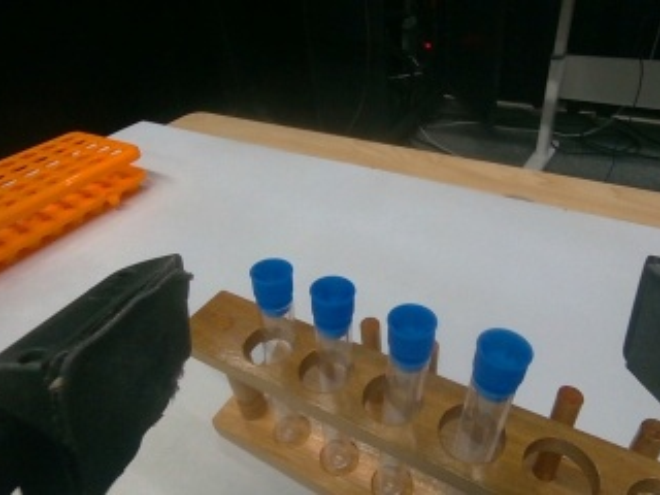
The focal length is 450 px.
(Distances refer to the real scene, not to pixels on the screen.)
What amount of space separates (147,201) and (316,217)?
0.634ft

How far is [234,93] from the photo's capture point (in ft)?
5.48

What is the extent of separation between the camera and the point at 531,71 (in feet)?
6.21

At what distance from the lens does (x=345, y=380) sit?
0.568ft

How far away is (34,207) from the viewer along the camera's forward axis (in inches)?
16.31

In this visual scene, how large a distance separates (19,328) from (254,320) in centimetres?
24.8

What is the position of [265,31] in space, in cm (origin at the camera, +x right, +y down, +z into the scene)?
(-22.5, -75.7, 158.6)

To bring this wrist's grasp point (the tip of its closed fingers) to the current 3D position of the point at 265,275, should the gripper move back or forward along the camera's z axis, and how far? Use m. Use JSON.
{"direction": "forward", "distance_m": 0.060}

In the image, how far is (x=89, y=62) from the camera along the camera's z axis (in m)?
1.23

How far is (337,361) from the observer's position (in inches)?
6.66

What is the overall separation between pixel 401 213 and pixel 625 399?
0.758ft

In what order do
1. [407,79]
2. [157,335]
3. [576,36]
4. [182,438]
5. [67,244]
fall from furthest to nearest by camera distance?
[407,79] > [576,36] > [67,244] > [182,438] > [157,335]

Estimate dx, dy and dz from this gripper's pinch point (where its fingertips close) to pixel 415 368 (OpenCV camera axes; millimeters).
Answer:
(12, 31, 35)

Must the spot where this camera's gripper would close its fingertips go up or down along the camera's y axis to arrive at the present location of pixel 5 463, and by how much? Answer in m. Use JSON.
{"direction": "down", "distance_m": 0.019}

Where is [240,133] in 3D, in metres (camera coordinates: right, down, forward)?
(-0.128, -0.165, 0.653)

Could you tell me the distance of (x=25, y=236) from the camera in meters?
0.42

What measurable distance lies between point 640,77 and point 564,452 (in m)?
1.61

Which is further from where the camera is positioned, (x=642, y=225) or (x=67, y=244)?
(x=67, y=244)

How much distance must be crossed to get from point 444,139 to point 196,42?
1.02m

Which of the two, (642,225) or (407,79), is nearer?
(642,225)

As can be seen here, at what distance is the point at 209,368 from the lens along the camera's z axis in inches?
11.69

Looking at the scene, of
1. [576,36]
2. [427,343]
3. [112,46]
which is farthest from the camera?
[576,36]

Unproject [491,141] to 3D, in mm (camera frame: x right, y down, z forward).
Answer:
(676, -443, 1822)

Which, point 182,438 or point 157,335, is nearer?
point 157,335

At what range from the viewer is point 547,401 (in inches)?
9.67

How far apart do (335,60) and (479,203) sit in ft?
4.30

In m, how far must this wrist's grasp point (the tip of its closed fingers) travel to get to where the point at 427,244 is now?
0.27
